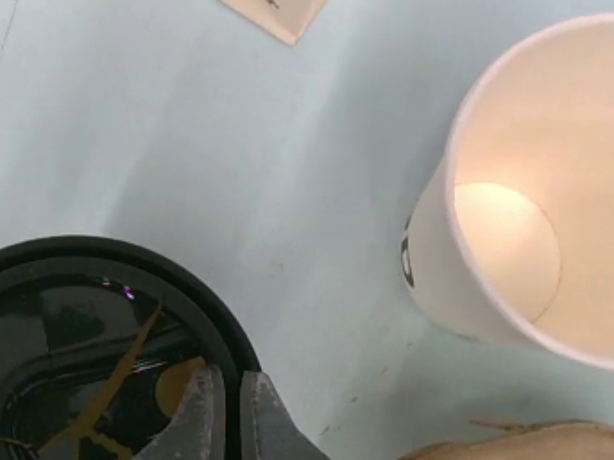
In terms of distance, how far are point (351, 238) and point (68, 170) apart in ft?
0.373

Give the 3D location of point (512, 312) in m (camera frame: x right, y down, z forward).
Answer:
(0.047, 0.019, 0.164)

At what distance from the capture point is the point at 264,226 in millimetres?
273

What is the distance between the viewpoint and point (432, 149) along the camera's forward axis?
28.6 cm

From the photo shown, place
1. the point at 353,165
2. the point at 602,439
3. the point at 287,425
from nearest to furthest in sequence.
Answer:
1. the point at 287,425
2. the point at 602,439
3. the point at 353,165

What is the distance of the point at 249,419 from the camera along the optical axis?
0.109 m

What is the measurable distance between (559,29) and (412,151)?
0.357ft

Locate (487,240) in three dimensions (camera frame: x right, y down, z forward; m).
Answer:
(0.068, 0.005, 0.274)

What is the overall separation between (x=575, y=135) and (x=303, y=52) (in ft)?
0.367

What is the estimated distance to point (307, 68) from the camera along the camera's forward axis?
289 millimetres

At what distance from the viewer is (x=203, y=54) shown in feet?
0.940

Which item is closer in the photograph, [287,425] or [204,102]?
[287,425]

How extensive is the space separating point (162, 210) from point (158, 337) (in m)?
0.125

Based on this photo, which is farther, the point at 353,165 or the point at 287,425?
the point at 353,165

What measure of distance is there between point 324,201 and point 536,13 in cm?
11.7

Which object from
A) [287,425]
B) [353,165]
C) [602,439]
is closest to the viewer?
[287,425]

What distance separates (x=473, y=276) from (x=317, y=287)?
10.9 centimetres

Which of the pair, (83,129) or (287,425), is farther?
(83,129)

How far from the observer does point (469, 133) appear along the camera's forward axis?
198 mm

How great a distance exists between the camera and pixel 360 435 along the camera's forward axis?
0.259 metres

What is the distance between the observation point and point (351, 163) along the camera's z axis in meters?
0.282

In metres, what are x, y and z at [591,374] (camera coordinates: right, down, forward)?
(0.108, 0.056, 0.272)

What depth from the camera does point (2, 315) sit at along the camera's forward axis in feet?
0.496
